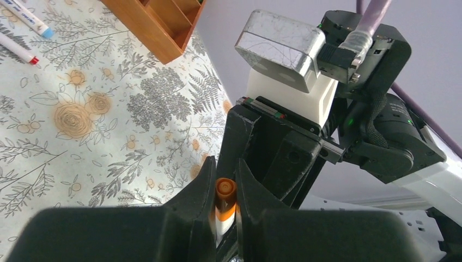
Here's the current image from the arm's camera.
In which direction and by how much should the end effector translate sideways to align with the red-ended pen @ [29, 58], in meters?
Centering the tool tip on the red-ended pen @ [29, 58] calls for a sideways translation of 0.210m left.
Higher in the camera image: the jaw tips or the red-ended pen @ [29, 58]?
The red-ended pen @ [29, 58] is higher in the camera image.
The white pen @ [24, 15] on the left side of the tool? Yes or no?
yes
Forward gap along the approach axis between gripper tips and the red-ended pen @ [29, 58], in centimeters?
In the pointing direction, the distance still to close between the jaws and the red-ended pen @ [29, 58] is 13.4cm.
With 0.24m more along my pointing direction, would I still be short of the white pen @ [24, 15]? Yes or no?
no
